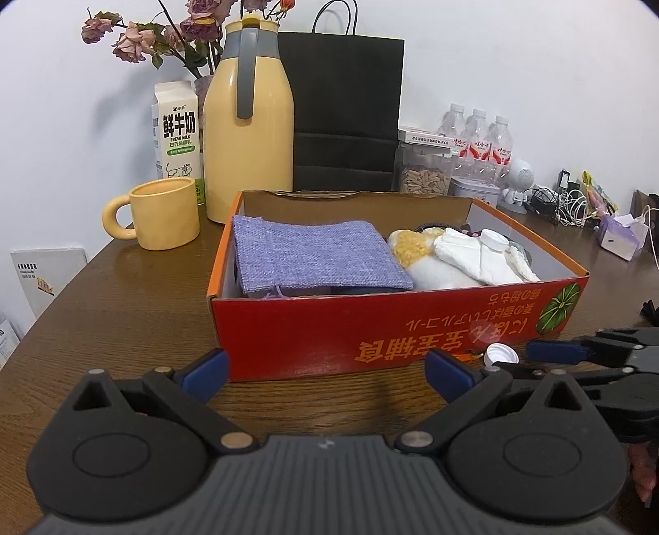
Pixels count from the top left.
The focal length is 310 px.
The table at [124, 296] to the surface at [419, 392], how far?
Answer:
0.290 m
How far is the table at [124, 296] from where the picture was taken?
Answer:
0.269 m
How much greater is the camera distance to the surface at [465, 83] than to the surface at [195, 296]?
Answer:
0.278 m
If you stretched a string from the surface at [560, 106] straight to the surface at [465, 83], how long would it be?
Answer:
0.330 m
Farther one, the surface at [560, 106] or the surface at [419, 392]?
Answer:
The surface at [560, 106]
